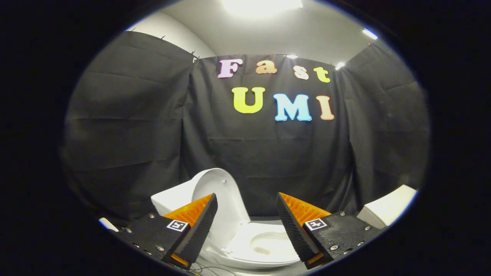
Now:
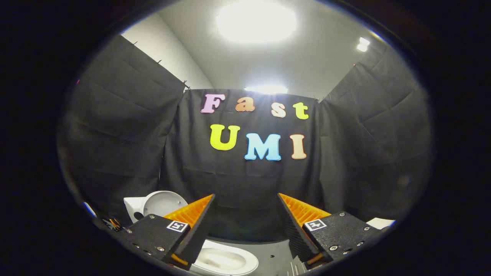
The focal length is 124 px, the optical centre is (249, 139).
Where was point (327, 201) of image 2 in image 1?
[358, 164]
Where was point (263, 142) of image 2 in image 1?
[292, 102]
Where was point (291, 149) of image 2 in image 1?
[319, 110]
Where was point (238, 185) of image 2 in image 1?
[272, 150]
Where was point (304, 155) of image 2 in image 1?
[332, 116]
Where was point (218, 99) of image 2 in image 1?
[235, 64]
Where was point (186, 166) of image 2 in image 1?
[211, 136]
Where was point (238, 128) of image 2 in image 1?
[262, 89]
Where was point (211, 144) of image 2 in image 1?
[236, 108]
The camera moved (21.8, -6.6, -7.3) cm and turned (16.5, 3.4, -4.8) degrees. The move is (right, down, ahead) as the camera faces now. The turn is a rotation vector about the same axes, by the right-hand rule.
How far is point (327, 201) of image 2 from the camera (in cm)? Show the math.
In image 1: (358, 164)
Lens distortion: too large to triangulate
Depth by eye ~ 78.0 cm
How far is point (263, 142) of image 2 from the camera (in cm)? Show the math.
In image 1: (292, 102)
Lens distortion: too large to triangulate
Depth by eye ~ 124.5 cm
